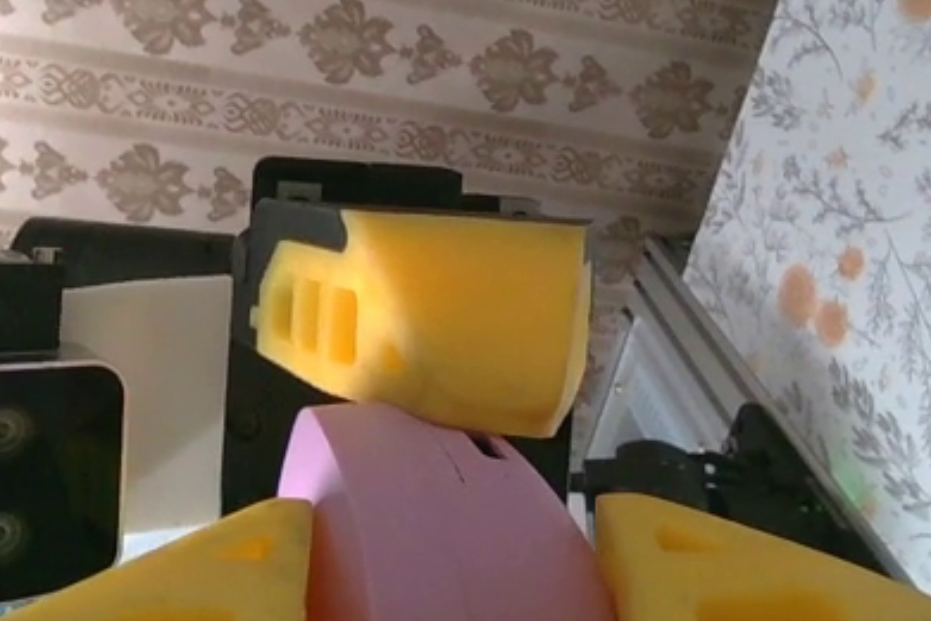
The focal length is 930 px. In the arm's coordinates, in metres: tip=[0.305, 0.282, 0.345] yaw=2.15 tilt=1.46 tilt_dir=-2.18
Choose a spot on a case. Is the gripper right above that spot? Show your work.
Case: at (444, 593)
Spot straight below the gripper: right of the image
Offset right in the image ≈ 0.017 m, ignoring height (the point only appears left of the landing spot because of the viewpoint)
Offset up in the image ≈ -0.012 m
Image right, in the arm's axes = (cos(yaw), sin(yaw)) = (cos(2.15), sin(2.15)) = (-0.547, 0.837)
Image up, in the arm's axes = (-sin(yaw), cos(yaw)) = (-0.837, -0.547)
Move = offset right · image right + offset up · image up = 0.017 · (-0.547, 0.837) + (-0.012) · (-0.837, -0.547) = (0.001, 0.021) m
Target = tip + move = (0.305, 0.282) + (0.001, 0.021) = (0.306, 0.303) m
Distance to move = √(0.001² + 0.021²) = 0.021 m
Lined up (within 0.02 m)? 0.021 ≥ 0.02, so no
